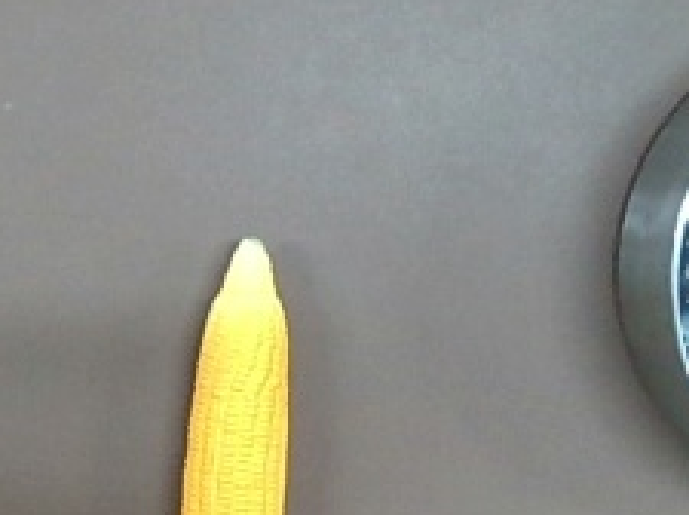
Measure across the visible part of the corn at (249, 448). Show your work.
Actual span ≈ 4.7 cm
Endpoints: (189, 444), (287, 452)
Span in the image = sqrt((287 - 189)^2 + (452 - 444)^2) = 98 px
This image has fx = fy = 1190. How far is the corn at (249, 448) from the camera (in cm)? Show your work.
Depth = focal length * actual span / span in the image = 1190 * 4.7 / 98 = 57.1 cm
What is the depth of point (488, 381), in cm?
59.6
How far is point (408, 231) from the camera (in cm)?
58.5
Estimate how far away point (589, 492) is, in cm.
60.3
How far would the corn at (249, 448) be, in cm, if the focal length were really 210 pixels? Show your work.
Depth = focal length * actual span / span in the image = 210 * 4.7 / 98 = 10.1 cm
